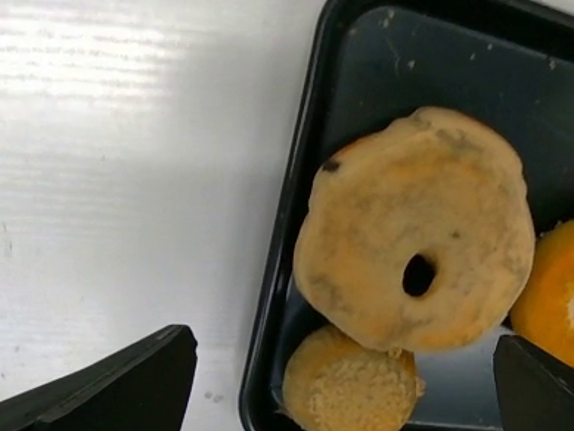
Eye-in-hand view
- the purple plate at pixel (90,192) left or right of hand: No purple plate visible
- the bagel at pixel (416,273) left/right of gripper: Right
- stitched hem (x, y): Not visible
